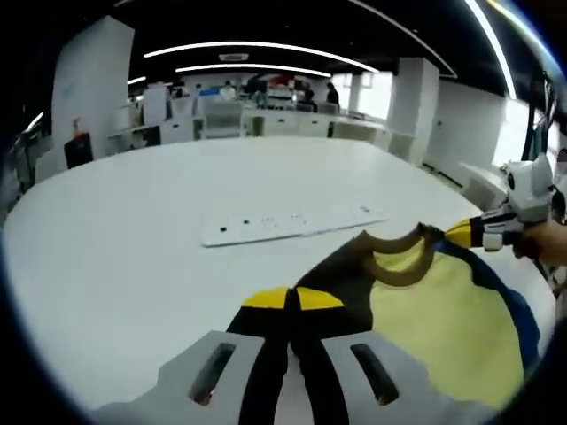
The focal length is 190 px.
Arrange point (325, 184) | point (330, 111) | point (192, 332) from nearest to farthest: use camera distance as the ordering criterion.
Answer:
point (192, 332) < point (325, 184) < point (330, 111)

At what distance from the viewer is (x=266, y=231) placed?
9.48 inches

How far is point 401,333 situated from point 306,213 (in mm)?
210

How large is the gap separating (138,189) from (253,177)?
266mm

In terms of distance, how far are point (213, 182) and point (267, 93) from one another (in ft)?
16.63

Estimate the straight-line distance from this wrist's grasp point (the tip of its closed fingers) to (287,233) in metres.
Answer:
0.12

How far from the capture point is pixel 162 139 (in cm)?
156.7

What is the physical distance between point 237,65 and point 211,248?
606.9 cm

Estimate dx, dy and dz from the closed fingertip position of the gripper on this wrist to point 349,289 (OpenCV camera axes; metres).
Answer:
(0.055, 0.024, 0.029)

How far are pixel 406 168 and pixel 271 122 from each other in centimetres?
173.8

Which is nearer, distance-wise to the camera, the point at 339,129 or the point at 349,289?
the point at 349,289

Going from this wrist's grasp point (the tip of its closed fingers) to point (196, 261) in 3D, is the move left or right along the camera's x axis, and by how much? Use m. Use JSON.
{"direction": "left", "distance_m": 0.103}

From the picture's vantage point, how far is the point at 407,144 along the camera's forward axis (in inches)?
123.08

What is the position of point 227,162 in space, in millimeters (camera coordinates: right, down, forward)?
(-166, -119, 457)

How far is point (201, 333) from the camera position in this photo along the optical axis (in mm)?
117

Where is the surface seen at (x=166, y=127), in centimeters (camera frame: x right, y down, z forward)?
(-131.8, -85.2, 153.8)

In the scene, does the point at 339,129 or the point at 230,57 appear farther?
the point at 230,57

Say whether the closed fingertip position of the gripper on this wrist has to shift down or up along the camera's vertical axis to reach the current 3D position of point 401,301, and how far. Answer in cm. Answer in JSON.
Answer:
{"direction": "down", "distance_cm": 4.5}

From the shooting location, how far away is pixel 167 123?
1.53 meters

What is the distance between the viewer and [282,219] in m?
0.27

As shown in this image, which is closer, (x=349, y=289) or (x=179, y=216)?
(x=349, y=289)

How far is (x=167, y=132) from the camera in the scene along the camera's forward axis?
1557mm

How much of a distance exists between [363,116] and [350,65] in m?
2.00

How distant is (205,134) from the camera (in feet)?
5.77

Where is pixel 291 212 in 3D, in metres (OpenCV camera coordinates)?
(0.001, 0.006, 0.285)

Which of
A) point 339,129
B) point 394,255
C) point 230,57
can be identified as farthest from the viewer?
point 230,57

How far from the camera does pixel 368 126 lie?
95.47 inches
